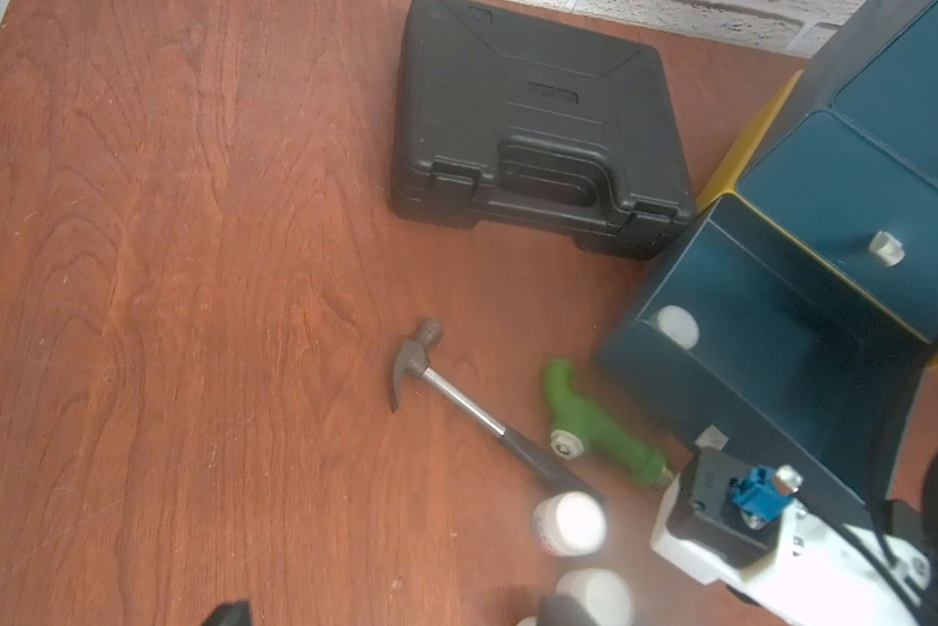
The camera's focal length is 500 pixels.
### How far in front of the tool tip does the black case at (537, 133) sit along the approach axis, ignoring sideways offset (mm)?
337 mm

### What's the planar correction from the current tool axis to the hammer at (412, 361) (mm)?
right 9 mm, down 86 mm

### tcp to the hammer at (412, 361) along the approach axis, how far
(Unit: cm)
23.5 cm

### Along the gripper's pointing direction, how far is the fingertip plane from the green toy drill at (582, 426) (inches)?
8.6 in

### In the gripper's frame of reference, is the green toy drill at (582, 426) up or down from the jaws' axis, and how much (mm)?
down 126 mm

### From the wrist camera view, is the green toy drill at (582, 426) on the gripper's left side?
nope

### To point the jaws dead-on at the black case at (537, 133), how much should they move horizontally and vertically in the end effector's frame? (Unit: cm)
right 10.4 cm, up 4.0 cm

